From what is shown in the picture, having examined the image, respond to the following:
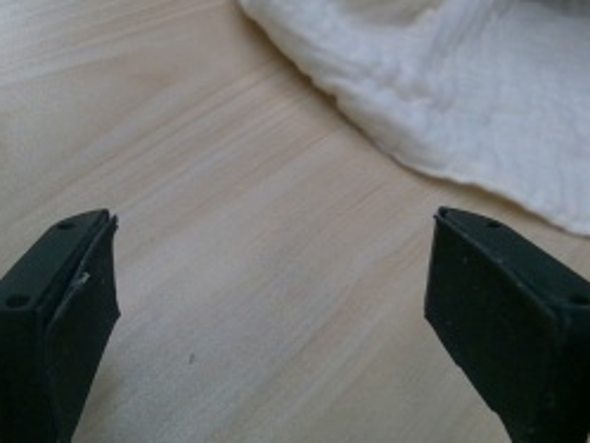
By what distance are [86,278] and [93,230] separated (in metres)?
0.01

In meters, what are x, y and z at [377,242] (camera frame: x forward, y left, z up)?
(0.160, -0.024, -0.006)

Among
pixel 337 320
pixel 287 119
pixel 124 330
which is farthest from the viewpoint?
pixel 287 119

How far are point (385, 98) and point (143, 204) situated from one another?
99 millimetres

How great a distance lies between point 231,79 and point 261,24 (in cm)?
3.4

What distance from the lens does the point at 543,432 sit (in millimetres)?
77

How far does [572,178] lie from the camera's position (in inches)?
8.01

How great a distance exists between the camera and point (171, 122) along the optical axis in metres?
0.16

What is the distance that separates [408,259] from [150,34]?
121 millimetres

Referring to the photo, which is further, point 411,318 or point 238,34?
point 238,34

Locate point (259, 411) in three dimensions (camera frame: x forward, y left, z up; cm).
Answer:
(12.1, 0.9, -4.4)

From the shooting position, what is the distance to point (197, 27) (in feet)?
0.64

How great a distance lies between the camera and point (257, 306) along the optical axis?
0.445 ft

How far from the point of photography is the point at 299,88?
0.625ft

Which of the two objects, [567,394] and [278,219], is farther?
[278,219]

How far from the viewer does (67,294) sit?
7.1cm

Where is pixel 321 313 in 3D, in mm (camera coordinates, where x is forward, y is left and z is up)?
(140, -6, -25)

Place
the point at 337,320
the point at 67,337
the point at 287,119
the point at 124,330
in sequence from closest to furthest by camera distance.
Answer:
the point at 67,337 < the point at 124,330 < the point at 337,320 < the point at 287,119

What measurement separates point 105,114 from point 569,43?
0.22m

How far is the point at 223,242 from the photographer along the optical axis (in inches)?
5.63

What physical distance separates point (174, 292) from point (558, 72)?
8.00 inches

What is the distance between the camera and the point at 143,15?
18.8 cm

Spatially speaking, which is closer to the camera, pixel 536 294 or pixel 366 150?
pixel 536 294
